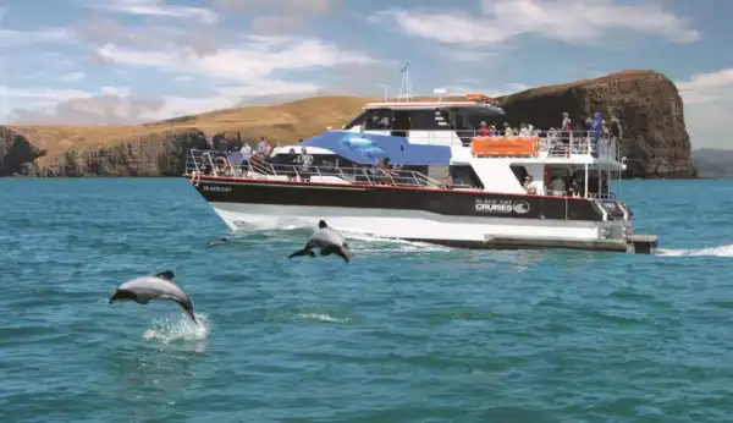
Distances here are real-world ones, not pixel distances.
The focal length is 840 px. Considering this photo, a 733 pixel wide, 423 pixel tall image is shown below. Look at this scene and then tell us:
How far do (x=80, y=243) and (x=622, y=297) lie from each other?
20.7 meters

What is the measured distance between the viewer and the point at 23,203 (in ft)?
229

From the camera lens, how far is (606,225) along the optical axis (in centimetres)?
2716

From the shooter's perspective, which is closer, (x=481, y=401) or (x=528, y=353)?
(x=481, y=401)

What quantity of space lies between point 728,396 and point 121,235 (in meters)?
28.5

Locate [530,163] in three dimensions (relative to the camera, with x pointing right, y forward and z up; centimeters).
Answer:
(538, 2764, 158)

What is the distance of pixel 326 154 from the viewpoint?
29.3 metres

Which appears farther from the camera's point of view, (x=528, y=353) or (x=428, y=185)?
(x=428, y=185)

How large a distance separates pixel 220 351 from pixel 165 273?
1.83m

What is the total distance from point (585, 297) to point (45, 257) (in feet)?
56.2

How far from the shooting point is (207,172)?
30156 millimetres

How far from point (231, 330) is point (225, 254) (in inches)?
453

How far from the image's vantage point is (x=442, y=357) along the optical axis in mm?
12680

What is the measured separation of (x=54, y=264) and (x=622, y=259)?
16.9 metres

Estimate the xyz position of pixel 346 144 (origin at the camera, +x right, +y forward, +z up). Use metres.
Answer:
(-0.69, 28.88, 2.28)

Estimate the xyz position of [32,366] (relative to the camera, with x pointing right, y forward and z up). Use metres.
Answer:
(-4.86, 12.28, -2.25)

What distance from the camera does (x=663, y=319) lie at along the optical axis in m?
16.1

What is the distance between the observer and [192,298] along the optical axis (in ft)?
58.6

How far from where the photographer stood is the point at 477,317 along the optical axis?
15.8 metres

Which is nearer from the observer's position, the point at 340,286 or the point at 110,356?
the point at 110,356

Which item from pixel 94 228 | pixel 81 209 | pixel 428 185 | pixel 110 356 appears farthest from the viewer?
pixel 81 209

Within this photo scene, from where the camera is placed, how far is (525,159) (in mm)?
27500

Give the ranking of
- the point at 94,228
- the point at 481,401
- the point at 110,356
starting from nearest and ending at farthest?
the point at 481,401 → the point at 110,356 → the point at 94,228
